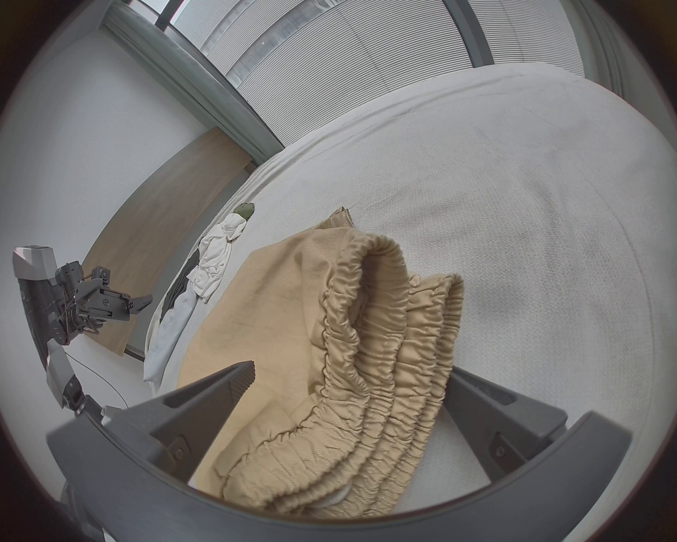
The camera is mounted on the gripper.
[request] From where the camera stands, is the spot at pixel (213, 198) or the spot at pixel (372, 187) closer?
[reply] That would be the spot at pixel (372, 187).
[request] Which is nearer to us in this shot, the spot at pixel (359, 406) or the spot at pixel (465, 270)?
[reply] The closer one is the spot at pixel (359, 406).
[request] please estimate depth for the spot at pixel (391, 294)
A rough figure will do.
[reply] 3 inches or so.
[request] Let me check the distance from the spot at pixel (389, 169) to the spot at pixel (213, 198). A rough figure will do.
[reply] That's roughly 46 inches.
